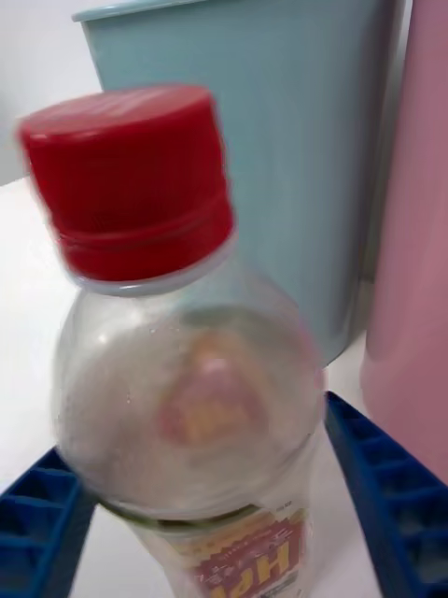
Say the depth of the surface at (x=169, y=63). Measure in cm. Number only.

13.8

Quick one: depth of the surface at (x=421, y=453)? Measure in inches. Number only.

7.9

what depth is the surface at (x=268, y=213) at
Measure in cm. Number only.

17.5

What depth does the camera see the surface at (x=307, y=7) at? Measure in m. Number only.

0.124

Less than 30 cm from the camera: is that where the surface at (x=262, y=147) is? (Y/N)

Y

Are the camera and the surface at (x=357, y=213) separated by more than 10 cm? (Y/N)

Y

